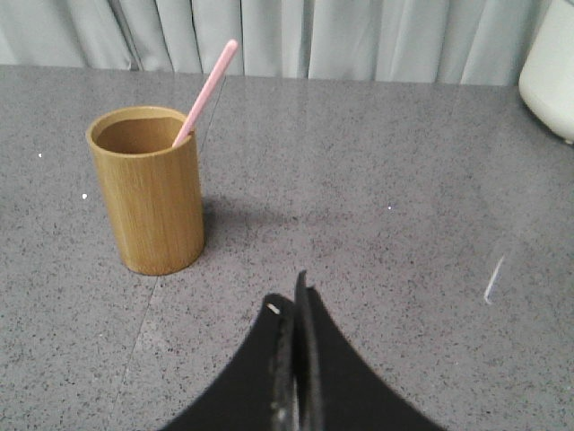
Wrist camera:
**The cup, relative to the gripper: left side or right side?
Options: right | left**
left

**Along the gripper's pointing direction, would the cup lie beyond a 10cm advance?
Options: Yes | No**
Yes

